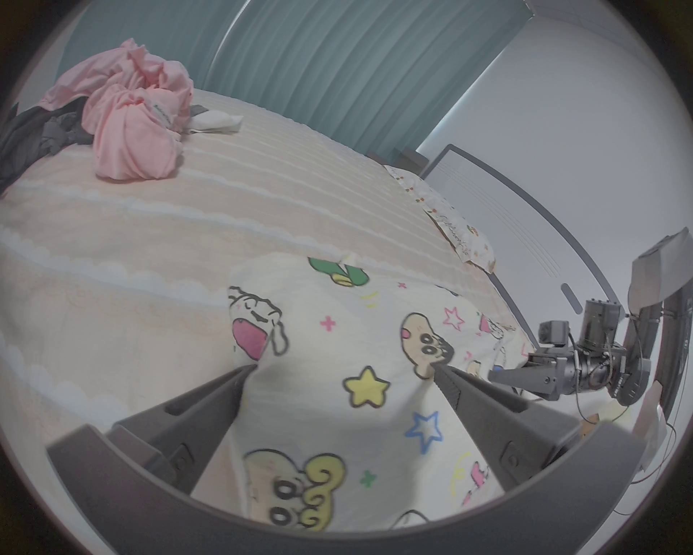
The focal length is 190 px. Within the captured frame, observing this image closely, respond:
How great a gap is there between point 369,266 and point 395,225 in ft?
0.689

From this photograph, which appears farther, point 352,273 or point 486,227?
point 486,227

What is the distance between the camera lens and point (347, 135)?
1210 mm

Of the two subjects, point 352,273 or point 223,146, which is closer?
point 352,273

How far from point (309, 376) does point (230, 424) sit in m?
0.045

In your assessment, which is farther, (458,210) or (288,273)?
(458,210)

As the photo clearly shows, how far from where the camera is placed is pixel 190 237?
4.68 inches

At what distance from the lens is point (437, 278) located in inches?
13.29

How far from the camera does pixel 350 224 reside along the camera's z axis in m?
0.274

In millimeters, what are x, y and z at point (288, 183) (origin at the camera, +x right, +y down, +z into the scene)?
(-86, -141, 258)

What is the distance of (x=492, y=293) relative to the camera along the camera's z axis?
1.984 ft

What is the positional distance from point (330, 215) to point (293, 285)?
185mm

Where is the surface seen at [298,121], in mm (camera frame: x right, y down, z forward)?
(-320, -1072, 1031)

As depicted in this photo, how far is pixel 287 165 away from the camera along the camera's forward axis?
0.310 metres

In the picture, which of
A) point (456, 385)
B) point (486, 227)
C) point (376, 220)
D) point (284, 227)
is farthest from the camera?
point (486, 227)

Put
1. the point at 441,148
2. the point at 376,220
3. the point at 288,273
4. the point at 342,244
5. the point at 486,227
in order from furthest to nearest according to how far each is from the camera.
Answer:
the point at 441,148, the point at 486,227, the point at 376,220, the point at 342,244, the point at 288,273

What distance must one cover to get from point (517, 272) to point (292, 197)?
1013mm

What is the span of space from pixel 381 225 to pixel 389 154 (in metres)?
1.528

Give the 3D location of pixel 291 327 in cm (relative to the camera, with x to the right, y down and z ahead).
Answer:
(-2.5, 2.4, 8.5)

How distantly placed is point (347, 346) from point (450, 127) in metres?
1.790

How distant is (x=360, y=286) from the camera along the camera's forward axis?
0.121 metres

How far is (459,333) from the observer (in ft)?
0.415

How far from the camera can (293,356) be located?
75 mm
